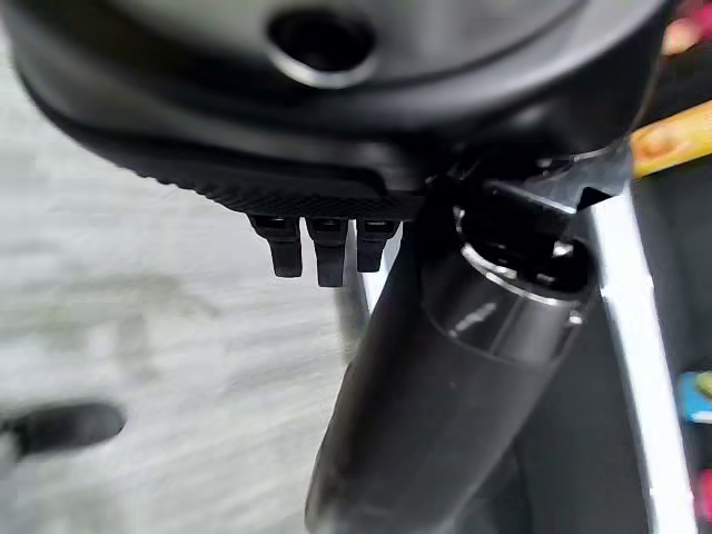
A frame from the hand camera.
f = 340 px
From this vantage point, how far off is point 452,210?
Somewhere near 6.7 cm.
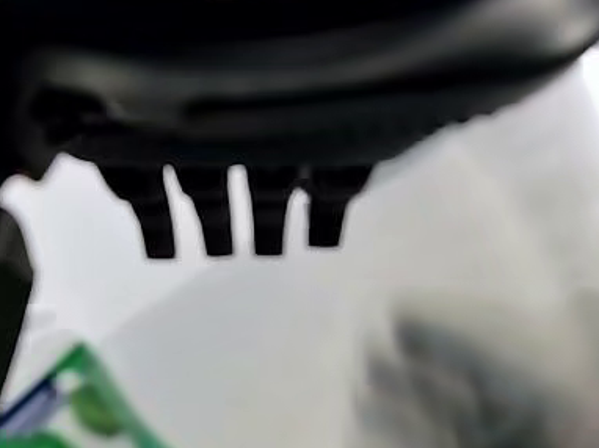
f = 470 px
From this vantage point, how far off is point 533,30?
Somewhere near 5.7 cm.
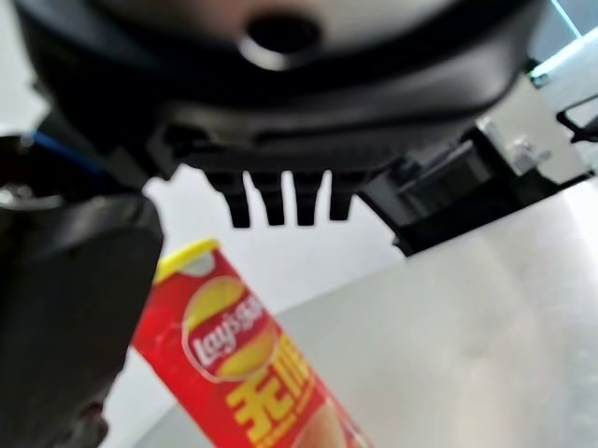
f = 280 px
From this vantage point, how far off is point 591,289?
Somewhere near 22.7 cm.
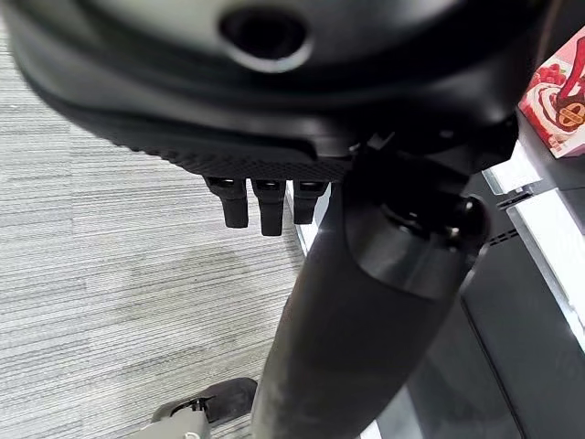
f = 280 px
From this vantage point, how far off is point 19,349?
Somewhere near 50.3 cm.
